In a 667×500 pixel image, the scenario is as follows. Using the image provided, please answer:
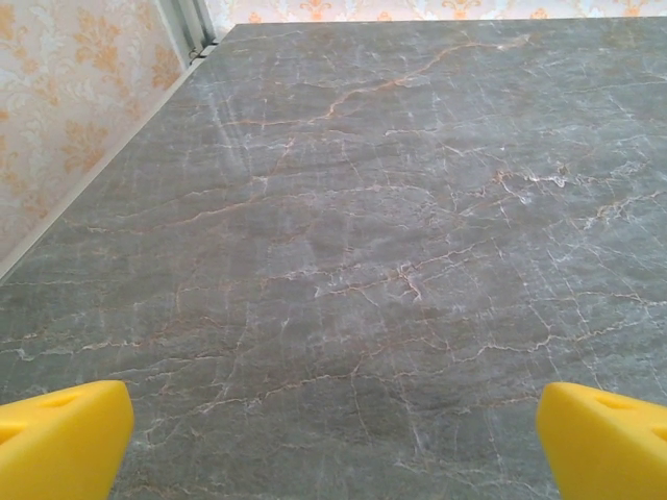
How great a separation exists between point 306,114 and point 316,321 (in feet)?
0.581

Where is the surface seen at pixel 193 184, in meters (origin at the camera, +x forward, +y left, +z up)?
(0.269, 0.089, 0.043)

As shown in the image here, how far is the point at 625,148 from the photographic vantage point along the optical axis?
0.240 m

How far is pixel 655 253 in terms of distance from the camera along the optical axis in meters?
0.192

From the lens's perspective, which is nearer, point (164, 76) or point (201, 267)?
point (201, 267)

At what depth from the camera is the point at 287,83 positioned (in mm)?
339

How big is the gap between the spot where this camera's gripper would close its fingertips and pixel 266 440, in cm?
8.2

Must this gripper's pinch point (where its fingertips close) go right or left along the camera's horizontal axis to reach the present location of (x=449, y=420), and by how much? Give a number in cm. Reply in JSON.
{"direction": "right", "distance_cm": 4.5}

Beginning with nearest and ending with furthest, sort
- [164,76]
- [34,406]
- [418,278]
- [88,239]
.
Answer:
[34,406] → [418,278] → [88,239] → [164,76]

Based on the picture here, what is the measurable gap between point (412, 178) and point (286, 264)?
3.68 inches

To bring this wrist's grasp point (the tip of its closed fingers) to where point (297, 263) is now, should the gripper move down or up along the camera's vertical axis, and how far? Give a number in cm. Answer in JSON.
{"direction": "up", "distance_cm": 2.8}

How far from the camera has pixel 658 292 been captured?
0.589ft

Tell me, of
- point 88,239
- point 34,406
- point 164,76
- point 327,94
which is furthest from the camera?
point 164,76

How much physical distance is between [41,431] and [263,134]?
255 mm

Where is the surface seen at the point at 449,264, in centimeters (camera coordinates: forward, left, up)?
(20.3, -6.0, -0.6)

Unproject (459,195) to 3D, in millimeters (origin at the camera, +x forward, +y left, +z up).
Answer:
(232, -74, 32)

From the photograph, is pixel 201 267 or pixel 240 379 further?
pixel 201 267

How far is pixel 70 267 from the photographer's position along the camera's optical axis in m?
0.235

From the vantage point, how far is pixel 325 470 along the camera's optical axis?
15.1 cm

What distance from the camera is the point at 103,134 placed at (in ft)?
1.261

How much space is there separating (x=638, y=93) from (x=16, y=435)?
0.358 m

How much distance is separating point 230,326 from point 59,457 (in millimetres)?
124

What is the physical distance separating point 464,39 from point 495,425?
32.3cm

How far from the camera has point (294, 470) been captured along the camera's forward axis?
152 mm

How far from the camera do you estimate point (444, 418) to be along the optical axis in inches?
6.21

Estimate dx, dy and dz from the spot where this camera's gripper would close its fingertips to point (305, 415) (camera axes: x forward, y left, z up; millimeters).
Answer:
(71, 10, -31)

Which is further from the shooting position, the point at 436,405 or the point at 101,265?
the point at 101,265
